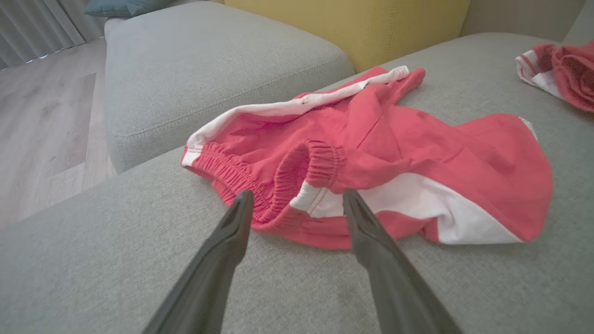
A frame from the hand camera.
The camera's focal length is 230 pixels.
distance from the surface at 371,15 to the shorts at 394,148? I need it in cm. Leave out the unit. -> 46
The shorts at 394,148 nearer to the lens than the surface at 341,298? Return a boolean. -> false
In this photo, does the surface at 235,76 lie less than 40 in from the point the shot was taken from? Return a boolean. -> true
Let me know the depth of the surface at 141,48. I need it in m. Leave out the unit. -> 0.60
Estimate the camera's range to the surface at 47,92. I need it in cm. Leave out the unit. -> 149
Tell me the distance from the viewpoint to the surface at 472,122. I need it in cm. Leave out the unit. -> 21
